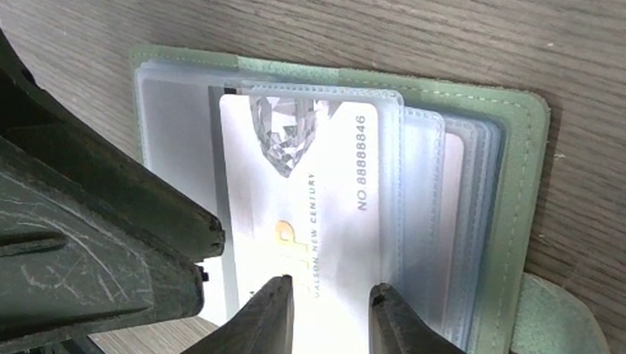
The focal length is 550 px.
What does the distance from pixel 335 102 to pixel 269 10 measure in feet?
0.14

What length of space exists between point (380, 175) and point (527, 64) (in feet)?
0.14

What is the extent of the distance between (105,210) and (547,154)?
10.4cm

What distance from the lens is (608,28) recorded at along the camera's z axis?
108 millimetres

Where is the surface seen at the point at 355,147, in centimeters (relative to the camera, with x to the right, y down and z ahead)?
(1.1, -0.8, 14.4)

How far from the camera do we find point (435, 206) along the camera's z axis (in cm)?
13.4

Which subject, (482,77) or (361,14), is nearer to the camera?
(482,77)

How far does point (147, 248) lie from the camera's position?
13.5cm

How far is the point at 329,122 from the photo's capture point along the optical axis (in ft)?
0.48

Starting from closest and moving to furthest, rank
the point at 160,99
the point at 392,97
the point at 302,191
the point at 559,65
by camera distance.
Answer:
the point at 559,65 < the point at 392,97 < the point at 302,191 < the point at 160,99

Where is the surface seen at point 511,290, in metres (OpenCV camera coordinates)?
(0.049, 0.028, 0.132)

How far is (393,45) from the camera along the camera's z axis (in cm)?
14.3

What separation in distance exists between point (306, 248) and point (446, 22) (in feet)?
0.24

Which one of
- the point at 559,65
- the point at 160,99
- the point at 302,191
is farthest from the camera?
the point at 160,99

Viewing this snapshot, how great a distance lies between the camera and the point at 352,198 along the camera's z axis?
0.485 ft

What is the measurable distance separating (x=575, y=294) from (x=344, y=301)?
6.4cm

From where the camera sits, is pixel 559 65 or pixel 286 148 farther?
pixel 286 148

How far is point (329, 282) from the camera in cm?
16.1

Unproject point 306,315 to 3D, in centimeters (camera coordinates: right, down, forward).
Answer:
(-0.2, 4.3, 17.0)

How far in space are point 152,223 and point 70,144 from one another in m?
0.03

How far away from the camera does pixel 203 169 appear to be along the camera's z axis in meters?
0.19

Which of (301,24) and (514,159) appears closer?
(514,159)

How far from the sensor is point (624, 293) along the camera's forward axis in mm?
114
